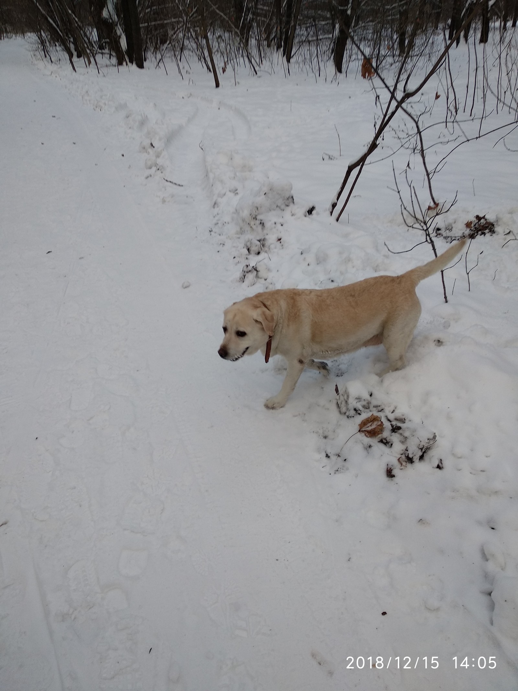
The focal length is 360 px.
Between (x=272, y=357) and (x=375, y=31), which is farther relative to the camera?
(x=375, y=31)

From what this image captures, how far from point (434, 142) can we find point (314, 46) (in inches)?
477

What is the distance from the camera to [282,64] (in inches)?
564

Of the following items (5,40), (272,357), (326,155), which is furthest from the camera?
(5,40)

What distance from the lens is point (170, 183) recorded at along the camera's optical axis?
7242 millimetres

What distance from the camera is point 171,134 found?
8773mm

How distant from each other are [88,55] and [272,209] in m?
16.7

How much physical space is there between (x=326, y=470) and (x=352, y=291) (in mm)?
1628

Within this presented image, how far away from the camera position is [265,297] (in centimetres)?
337

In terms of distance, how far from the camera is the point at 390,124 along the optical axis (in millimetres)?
8773

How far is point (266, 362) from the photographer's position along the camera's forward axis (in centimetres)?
390

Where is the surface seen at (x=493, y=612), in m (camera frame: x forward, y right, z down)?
(2.10, 1.37, 1.56)

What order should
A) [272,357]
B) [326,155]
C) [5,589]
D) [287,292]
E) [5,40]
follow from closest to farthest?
[5,589] → [287,292] → [272,357] → [326,155] → [5,40]

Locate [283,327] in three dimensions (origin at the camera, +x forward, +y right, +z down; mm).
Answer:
(3346, 225, -166)

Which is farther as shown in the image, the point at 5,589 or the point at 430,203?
the point at 430,203

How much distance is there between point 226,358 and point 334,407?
3.89ft

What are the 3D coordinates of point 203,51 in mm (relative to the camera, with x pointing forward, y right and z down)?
(15328, -2359, -12562)

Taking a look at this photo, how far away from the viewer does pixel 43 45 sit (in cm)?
1961

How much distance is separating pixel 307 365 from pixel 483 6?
378 centimetres

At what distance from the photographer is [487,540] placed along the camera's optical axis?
2.37 metres

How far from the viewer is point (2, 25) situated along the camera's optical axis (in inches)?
1105

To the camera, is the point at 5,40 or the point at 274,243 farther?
the point at 5,40

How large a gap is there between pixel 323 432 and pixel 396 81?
433cm
